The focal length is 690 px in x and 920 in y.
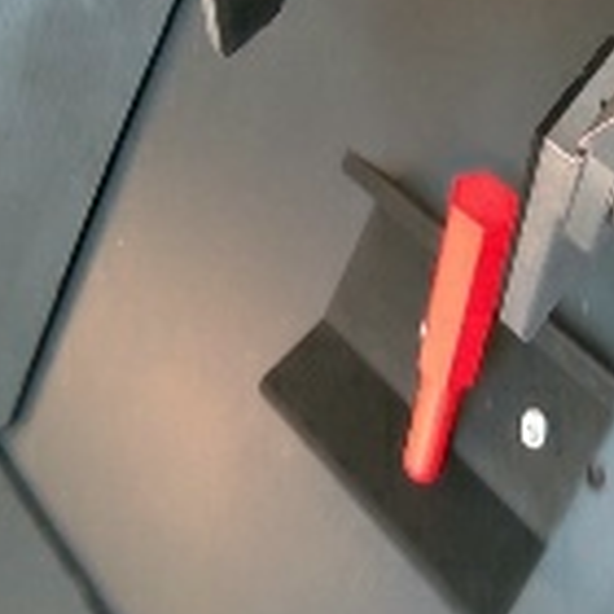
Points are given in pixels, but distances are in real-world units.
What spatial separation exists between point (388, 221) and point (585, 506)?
11.9 cm

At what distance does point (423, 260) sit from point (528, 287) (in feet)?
0.592

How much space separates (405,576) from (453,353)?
0.342ft

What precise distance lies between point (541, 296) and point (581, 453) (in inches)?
6.56

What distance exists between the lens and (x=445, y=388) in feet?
0.777

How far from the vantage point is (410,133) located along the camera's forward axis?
0.302 m

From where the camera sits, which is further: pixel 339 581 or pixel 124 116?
pixel 124 116

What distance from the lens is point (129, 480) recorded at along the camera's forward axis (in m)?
0.374

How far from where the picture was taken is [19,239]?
1.251 feet

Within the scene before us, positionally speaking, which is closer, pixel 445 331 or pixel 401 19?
pixel 445 331

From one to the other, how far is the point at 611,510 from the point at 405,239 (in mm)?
116

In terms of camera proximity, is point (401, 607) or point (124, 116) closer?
point (401, 607)

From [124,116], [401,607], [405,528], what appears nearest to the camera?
[405,528]

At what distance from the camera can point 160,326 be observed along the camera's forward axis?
367mm

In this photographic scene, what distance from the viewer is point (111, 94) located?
0.367 meters

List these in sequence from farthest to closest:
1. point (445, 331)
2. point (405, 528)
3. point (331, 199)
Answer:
point (331, 199), point (405, 528), point (445, 331)

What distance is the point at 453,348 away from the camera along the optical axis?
0.745 ft

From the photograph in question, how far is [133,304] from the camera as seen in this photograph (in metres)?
0.376

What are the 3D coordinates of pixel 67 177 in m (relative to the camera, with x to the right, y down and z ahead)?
(-0.129, -0.053, 0.376)

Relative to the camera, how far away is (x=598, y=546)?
26.1 centimetres

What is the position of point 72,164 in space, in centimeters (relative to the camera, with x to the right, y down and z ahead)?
(-12.7, -5.8, 37.4)

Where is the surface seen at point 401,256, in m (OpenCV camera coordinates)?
(0.041, -0.017, 0.295)

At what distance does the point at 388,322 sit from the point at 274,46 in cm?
12.1
